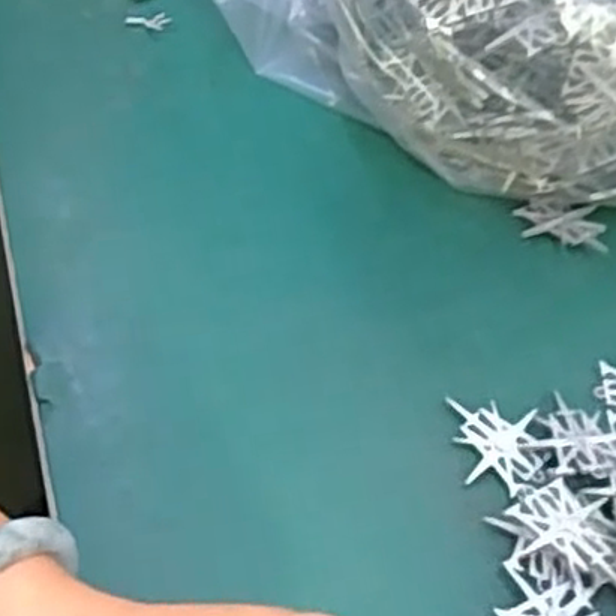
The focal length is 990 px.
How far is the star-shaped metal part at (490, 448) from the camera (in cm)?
35.8
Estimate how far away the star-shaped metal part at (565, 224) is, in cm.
43.5
